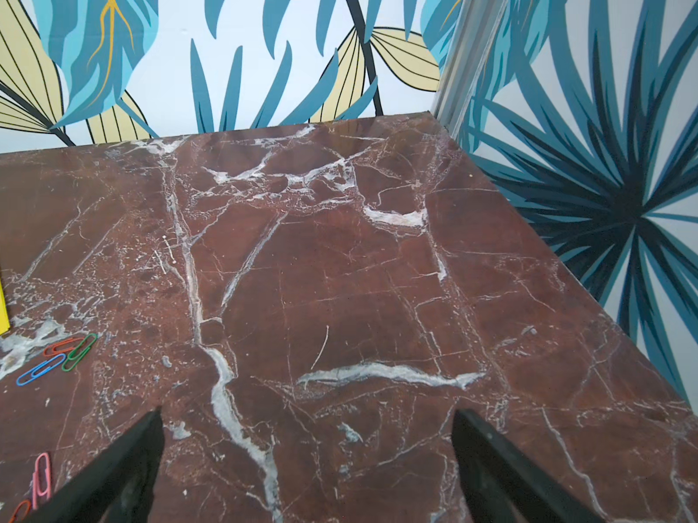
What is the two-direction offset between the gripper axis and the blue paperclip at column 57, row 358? 0.18 meters left; 0.07 meters down
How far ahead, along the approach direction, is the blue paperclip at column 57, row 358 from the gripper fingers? ~0.10 meters
